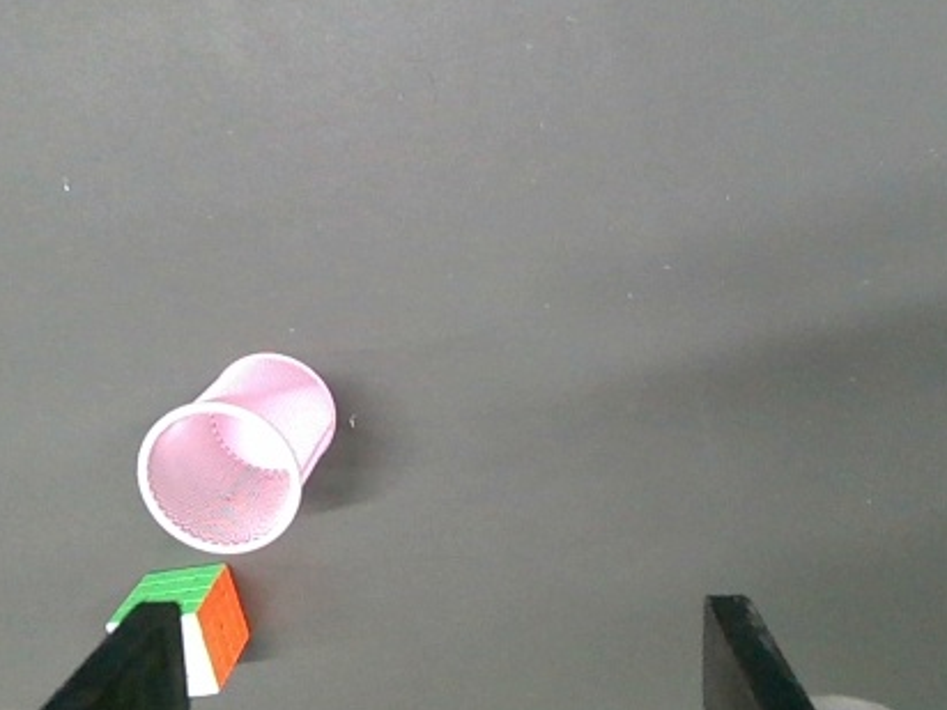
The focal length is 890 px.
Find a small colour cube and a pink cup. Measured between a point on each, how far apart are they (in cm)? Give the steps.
Small colour cube: at (212, 619), depth ≈ 56.7 cm
Pink cup: at (228, 460), depth ≈ 54.3 cm
Offset in the image plane ≈ 10.7 cm
Depth offset = 56.7 - 54.3 = 2.4 cm
Straight-line distance = √(offset in the image plane² + depth offset²) = √(10.7² + 2.4²) = 11.0 cm
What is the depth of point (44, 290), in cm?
55.9
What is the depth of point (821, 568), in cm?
57.8
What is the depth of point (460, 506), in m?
0.582
